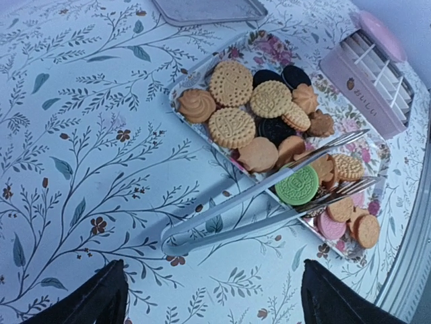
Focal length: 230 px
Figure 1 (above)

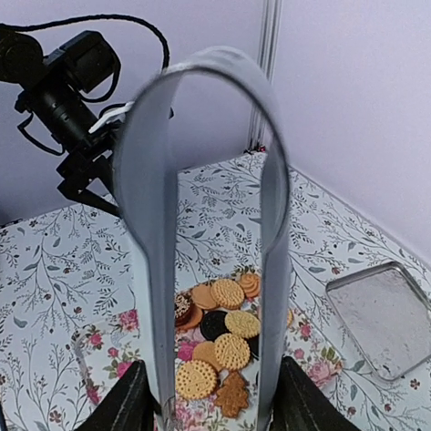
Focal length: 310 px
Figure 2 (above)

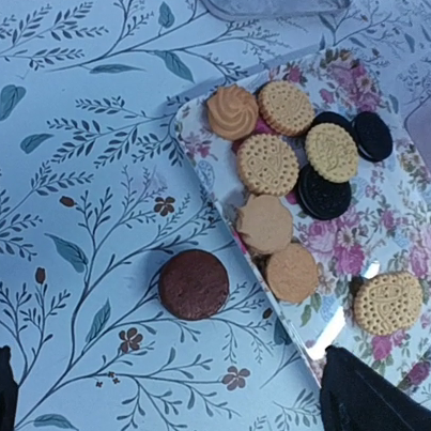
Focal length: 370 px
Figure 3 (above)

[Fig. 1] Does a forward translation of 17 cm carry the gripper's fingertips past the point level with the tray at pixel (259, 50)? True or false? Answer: False.
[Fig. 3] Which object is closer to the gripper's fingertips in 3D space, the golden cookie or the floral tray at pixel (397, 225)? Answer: The golden cookie.
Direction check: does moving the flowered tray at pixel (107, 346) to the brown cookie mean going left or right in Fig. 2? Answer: Right.
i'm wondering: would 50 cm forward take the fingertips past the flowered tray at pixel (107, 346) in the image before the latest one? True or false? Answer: True.
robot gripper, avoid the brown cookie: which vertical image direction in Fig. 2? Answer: Up.
